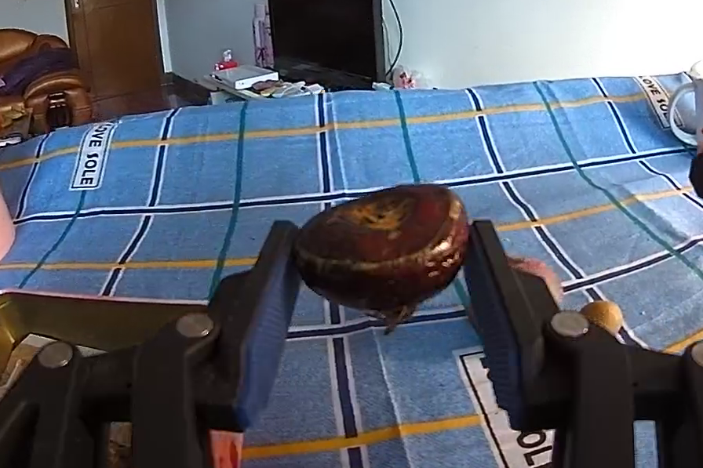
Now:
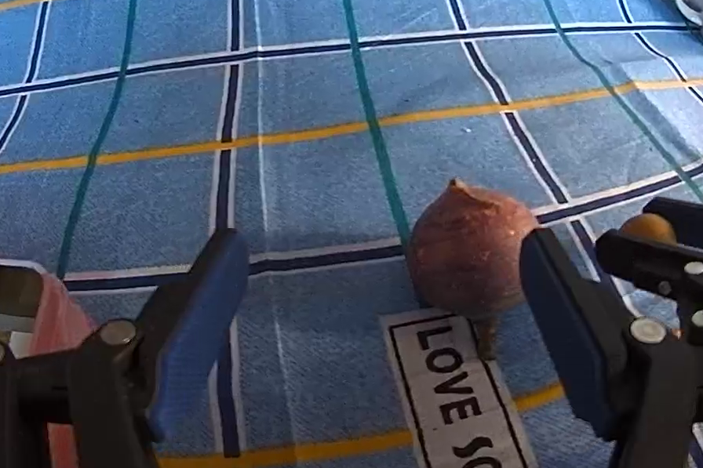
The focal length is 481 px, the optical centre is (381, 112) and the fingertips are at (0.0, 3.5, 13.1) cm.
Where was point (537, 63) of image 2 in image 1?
[558, 191]
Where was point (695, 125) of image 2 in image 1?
[686, 218]
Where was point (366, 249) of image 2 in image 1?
[439, 313]
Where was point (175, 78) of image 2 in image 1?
[279, 210]
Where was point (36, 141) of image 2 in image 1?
[166, 248]
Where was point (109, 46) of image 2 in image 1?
[222, 185]
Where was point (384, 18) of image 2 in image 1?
[440, 168]
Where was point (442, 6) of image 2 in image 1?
[483, 157]
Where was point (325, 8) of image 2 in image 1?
[394, 161]
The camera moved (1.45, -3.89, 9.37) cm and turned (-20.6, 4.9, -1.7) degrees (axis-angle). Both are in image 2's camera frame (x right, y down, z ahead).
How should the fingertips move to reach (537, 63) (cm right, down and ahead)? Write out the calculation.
Match in image 1: (558, 191)
Lens distortion: too large to triangulate
Depth by eye ≈ 31.0 cm
Right of the camera ≈ 10.5 cm
Down from the camera ≈ -3.3 cm
Offset = (right, down, depth) - fingertips = (10.5, -3.3, 31.0) - (0.0, 3.5, 13.1) = (10.5, -6.8, 17.9) cm
Is that point where the fingertips would close? no
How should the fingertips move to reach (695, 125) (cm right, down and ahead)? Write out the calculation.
Match in image 1: (686, 218)
Lens distortion: too large to triangulate
Depth by eye ≈ 25.8 cm
Right of the camera ≈ 19.9 cm
Down from the camera ≈ 0.8 cm
Offset = (right, down, depth) - fingertips = (19.9, 0.8, 25.8) - (0.0, 3.5, 13.1) = (19.9, -2.7, 12.7) cm
Is that point where the fingertips would close? no
